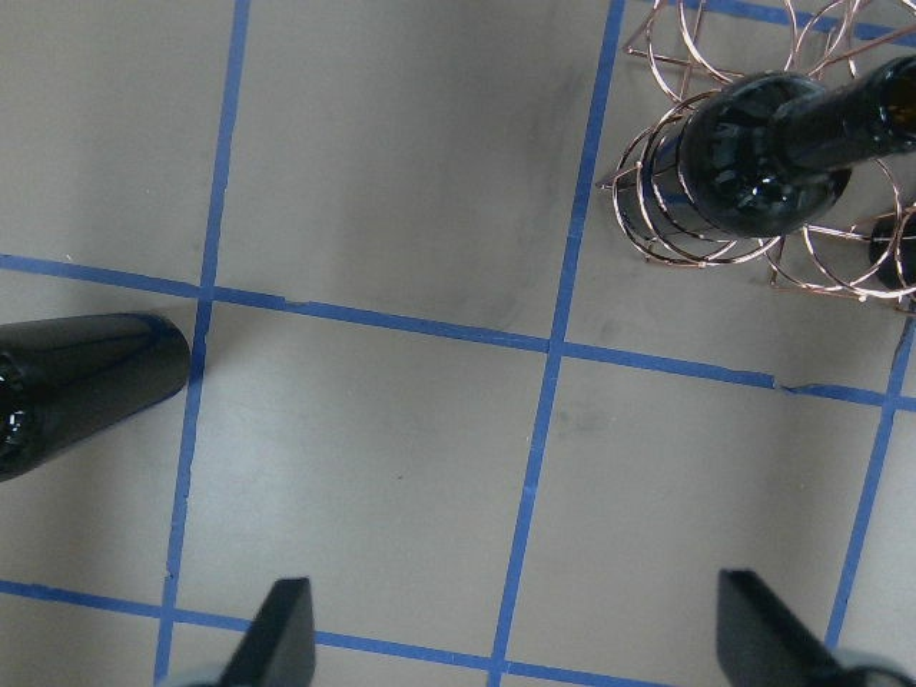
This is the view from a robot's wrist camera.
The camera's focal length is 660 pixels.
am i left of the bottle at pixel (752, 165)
Yep
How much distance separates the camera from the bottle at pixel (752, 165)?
27.4 centimetres
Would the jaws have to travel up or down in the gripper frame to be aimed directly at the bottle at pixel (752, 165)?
Up
